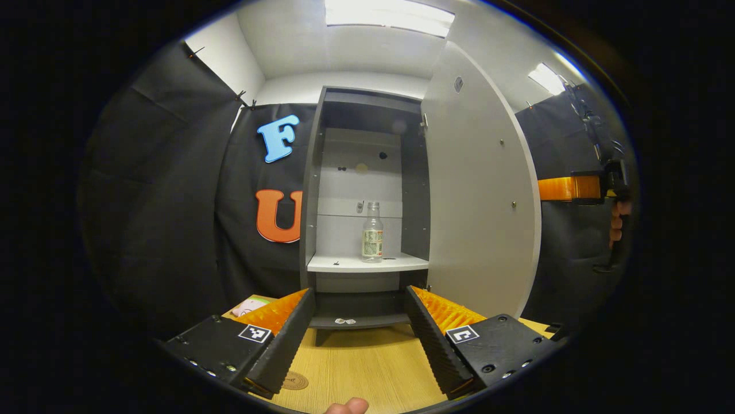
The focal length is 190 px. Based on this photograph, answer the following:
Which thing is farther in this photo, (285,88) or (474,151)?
(285,88)

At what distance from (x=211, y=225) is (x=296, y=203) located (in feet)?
1.615

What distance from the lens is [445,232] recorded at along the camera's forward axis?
1.429 ft

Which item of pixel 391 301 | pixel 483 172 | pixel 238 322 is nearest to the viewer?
pixel 238 322

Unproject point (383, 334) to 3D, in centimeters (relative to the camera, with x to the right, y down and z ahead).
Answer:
(6.4, 48.6, 48.5)

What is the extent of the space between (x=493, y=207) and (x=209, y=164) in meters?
1.146

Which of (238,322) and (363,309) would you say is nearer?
(238,322)

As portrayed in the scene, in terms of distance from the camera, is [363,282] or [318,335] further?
[363,282]

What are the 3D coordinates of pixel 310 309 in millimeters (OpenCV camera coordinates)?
(-46, 97, 130)

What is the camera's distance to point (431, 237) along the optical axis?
498 millimetres

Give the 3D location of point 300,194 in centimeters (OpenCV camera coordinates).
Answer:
(-31.6, -7.4, 85.5)

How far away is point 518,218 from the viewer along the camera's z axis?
22.5 centimetres

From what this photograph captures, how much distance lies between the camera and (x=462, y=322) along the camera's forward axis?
0.078m

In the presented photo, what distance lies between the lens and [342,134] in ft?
2.403

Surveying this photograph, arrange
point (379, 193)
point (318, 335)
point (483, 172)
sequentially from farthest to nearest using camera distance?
1. point (379, 193)
2. point (318, 335)
3. point (483, 172)

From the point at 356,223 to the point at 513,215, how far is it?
1.883ft

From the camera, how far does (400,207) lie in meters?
0.765

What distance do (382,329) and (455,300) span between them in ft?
1.094

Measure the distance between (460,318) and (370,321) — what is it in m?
0.435

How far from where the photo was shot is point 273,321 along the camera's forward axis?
0.082m

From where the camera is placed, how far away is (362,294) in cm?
65.1

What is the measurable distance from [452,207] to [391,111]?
1.363 feet

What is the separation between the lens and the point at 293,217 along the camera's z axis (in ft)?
2.753
